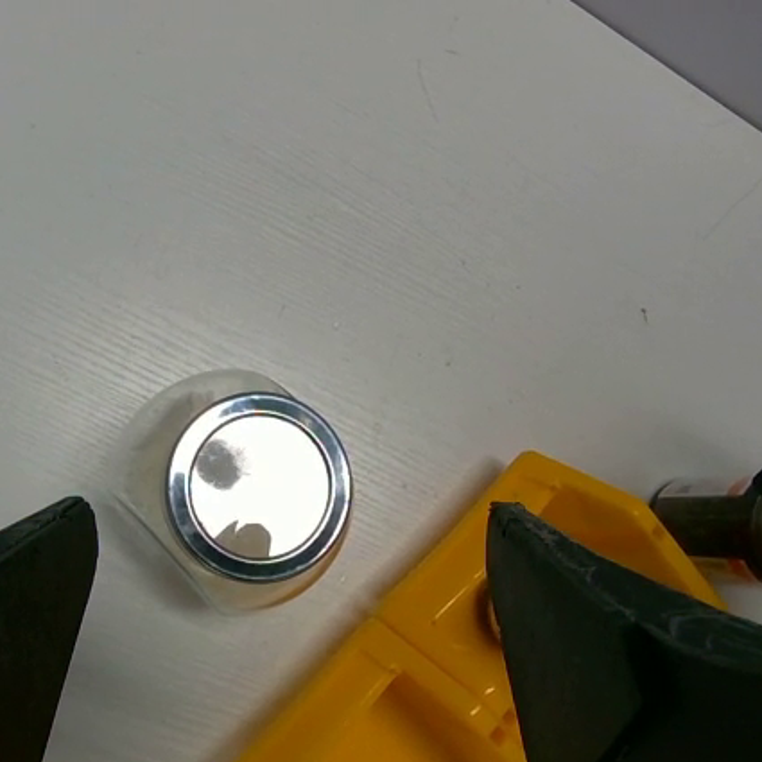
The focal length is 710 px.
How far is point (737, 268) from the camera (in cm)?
45.9
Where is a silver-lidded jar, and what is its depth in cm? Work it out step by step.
Pixel: (237, 474)
Opposite edges: (167, 550), (316, 415)
Apparent size = √((316 - 167)² + (550 - 415)²) = 201 px
Real size ≈ 7.3 cm
Distance = focal length · real size / apparent size = 710 · 7.3 / 201 = 25.8 cm
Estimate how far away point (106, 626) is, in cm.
32.7
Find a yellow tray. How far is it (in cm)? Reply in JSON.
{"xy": [395, 761], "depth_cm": 35.4}
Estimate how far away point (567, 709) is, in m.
0.101
